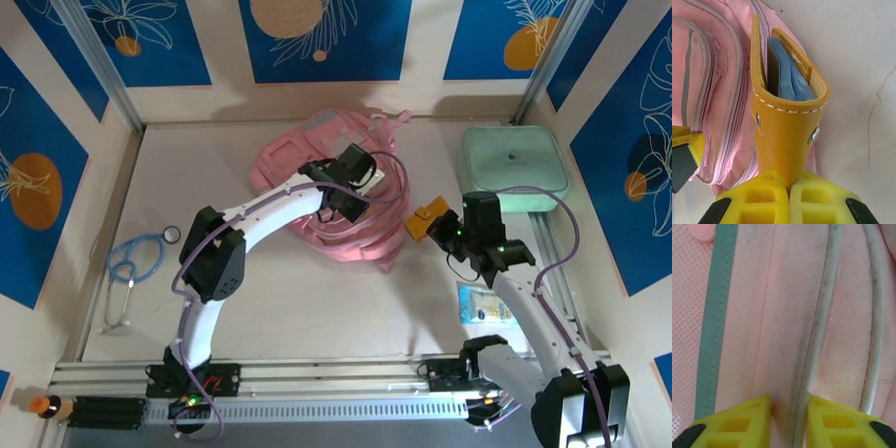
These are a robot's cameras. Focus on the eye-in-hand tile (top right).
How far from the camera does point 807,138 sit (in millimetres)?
63

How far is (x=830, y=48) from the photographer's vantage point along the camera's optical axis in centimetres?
23.1

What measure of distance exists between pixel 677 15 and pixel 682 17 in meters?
0.012

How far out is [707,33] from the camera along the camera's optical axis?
0.223 metres

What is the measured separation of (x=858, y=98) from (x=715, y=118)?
0.173 m

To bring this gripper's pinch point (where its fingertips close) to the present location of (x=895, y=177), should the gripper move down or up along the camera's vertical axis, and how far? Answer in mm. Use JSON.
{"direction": "down", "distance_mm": 33}

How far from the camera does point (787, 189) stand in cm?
7.0

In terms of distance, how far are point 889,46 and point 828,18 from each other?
0.086m

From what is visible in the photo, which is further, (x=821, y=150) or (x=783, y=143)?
(x=821, y=150)

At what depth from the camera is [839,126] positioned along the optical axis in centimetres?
22.4

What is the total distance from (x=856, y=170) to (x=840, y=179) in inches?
1.00

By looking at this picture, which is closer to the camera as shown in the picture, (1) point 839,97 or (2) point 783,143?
(2) point 783,143

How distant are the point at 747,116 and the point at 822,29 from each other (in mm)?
148

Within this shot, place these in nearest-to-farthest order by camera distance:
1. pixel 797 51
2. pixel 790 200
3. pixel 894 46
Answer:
pixel 790 200 → pixel 797 51 → pixel 894 46

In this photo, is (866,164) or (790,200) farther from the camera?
(866,164)

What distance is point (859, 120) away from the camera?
0.208 metres

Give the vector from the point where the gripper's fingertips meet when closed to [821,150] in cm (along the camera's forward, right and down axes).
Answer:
(14.6, 4.7, 1.7)

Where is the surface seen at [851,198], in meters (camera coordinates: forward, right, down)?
(0.063, 0.023, 0.030)

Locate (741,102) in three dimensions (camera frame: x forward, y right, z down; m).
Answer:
(0.217, -0.050, -0.012)

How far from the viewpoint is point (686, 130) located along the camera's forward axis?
23.5 centimetres

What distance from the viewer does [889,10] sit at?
18.9 cm

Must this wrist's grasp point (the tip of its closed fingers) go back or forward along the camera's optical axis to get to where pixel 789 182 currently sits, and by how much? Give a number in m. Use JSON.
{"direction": "back", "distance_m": 0.021}

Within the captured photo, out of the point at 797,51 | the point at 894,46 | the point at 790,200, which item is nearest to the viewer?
the point at 790,200

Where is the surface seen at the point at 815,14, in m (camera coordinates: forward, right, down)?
(0.245, 0.042, -0.131)

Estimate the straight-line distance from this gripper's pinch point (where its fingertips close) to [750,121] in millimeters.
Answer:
136

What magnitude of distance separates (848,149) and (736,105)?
14.2 centimetres

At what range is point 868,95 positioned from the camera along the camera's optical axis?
0.664 feet
